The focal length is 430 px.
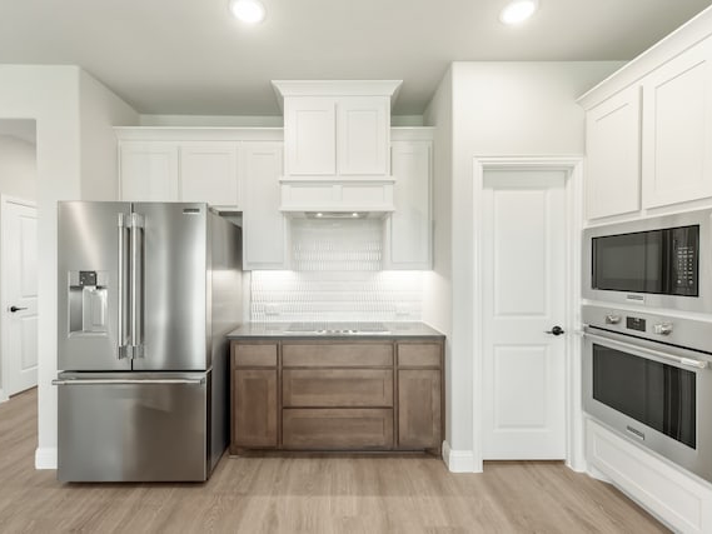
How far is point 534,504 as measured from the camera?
2.54m

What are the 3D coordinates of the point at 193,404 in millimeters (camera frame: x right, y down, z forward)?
(-1029, 869, 2686)

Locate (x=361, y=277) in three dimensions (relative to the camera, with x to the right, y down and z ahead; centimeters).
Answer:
(4, 9, 382)

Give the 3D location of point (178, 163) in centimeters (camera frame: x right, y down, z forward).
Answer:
(-143, -84, 342)

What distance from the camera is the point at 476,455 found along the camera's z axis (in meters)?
2.92

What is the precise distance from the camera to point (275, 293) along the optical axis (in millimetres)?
3811

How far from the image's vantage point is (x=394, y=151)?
11.3 feet

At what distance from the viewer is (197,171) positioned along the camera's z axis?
3428 mm

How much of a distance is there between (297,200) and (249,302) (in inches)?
45.2

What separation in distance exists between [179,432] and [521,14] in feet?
10.4

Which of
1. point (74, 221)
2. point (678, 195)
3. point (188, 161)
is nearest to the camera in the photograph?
point (678, 195)

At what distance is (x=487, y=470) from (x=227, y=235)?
2.46m

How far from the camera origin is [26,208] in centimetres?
474

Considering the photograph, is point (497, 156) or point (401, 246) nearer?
point (497, 156)

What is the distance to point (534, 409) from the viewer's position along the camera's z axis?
9.97 feet

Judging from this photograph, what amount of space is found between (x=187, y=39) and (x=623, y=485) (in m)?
3.69

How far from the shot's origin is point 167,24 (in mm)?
2434

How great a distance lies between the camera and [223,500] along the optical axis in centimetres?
253

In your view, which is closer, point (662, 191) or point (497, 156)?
point (662, 191)

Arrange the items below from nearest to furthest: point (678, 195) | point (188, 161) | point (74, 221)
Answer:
point (678, 195)
point (74, 221)
point (188, 161)

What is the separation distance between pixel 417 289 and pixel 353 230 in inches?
30.2

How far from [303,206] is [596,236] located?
1937mm

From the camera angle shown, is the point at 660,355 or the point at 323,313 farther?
the point at 323,313
